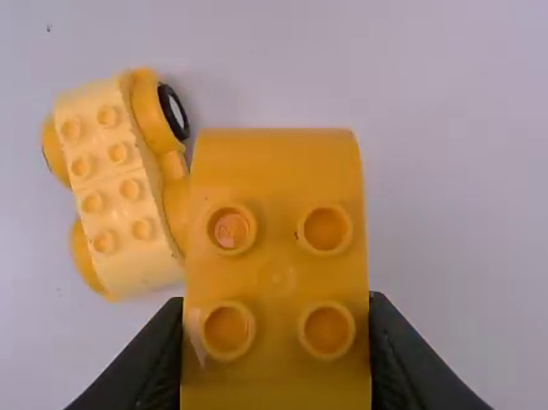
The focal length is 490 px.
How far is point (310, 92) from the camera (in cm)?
22.7
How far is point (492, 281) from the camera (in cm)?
20.7
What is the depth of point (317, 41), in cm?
22.9
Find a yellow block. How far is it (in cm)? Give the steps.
Position in the image: (276, 302)
Edges: (187, 283), (367, 283)
Size in the image = 367 − 187 = 180 px
Real size ≈ 3.0 cm
Depth = focal length × real size / size in the image = 490 × 3.0 / 180 = 8.2 cm
